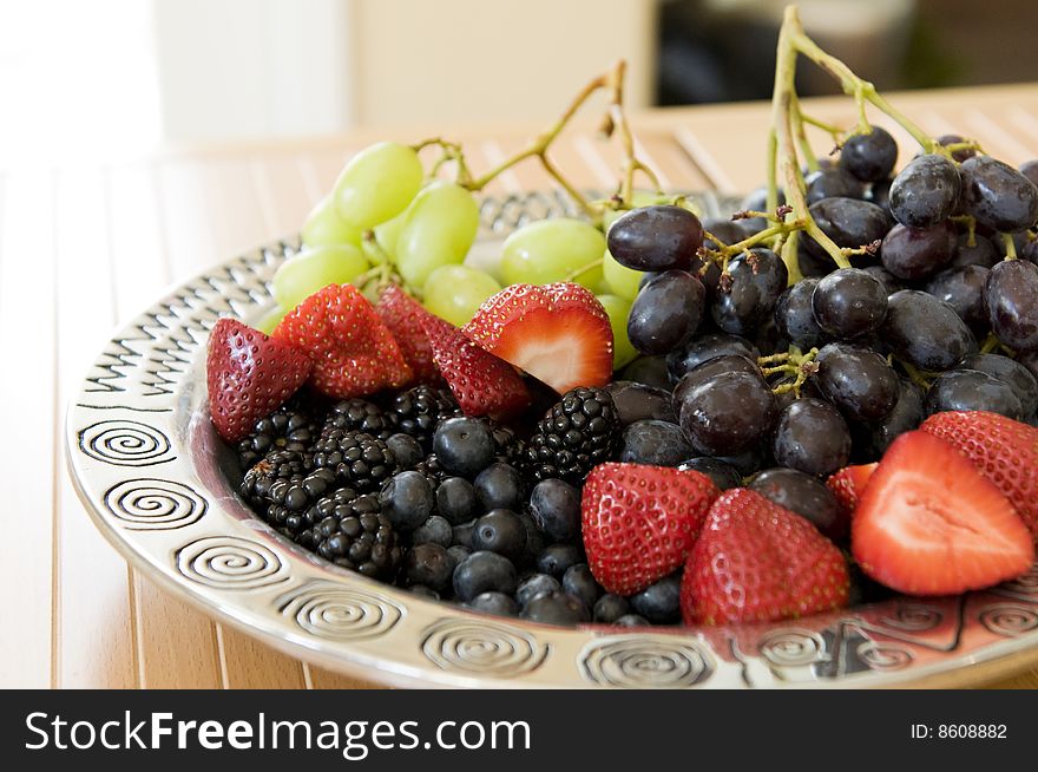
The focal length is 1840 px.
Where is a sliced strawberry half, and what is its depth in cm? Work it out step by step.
Location: (760, 564)
Edge pixels: (687, 563), (846, 568)
Apparent size = √((846 − 687)² + (568 − 563)²) = 159 px
Physical size ≈ 3.3 cm
Depth = focal length × physical size ÷ apparent size = 1840 × 3.3 ÷ 159 = 38.2 cm
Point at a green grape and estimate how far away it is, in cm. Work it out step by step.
Location: (435, 230)
Edge pixels: (406, 281), (462, 188)
Apparent size = √((462 − 406)² + (281 − 188)²) = 109 px
Physical size ≈ 3.1 cm
Depth = focal length × physical size ÷ apparent size = 1840 × 3.1 ÷ 109 = 52.3 cm
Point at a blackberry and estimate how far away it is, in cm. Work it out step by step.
Location: (575, 436)
Edge pixels: (536, 477), (611, 397)
Apparent size = √((611 − 536)² + (477 − 397)²) = 110 px
Physical size ≈ 2.6 cm
Depth = focal length × physical size ÷ apparent size = 1840 × 2.6 ÷ 110 = 43.5 cm
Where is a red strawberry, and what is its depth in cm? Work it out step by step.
Location: (935, 523)
Edge pixels: (867, 488), (1025, 570)
Apparent size = √((1025 − 867)² + (570 − 488)²) = 178 px
Physical size ≈ 3.7 cm
Depth = focal length × physical size ÷ apparent size = 1840 × 3.7 ÷ 178 = 38.2 cm
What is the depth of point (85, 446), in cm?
42.9
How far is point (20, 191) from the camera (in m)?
0.679
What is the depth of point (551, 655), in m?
0.360
